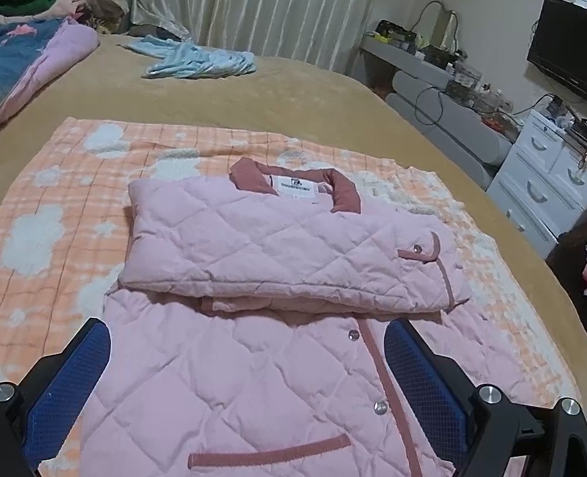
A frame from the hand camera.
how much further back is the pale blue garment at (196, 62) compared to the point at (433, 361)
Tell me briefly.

Roughly 0.94 m farther from the camera.

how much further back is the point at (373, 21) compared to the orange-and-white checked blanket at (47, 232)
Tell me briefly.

My estimate is 2.21 m.

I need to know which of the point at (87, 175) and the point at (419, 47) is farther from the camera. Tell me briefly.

That would be the point at (419, 47).

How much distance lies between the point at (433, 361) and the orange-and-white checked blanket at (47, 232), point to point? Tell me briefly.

My estimate is 0.48 m.

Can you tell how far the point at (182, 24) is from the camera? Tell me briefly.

2.16 m.

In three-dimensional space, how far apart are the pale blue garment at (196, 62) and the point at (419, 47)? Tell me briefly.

It's about 2.31 m.

